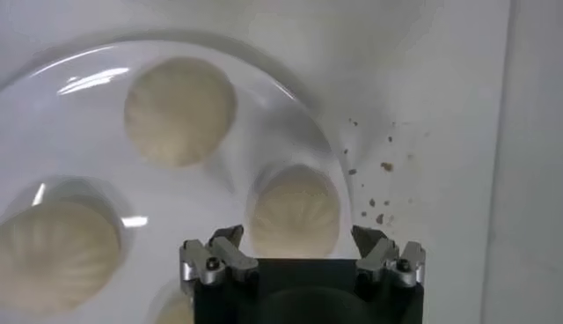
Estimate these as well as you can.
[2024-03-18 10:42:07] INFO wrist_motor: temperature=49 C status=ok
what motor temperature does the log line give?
the log gives a wrist motor temperature of 49 c.
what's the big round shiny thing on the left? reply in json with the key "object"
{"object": "plate"}
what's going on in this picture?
a black gripper is over a white surface, close to a round plate holding several pale, pleated buns, with some brown crumbs scattered beside it.
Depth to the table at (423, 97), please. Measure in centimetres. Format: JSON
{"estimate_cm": 31.2}
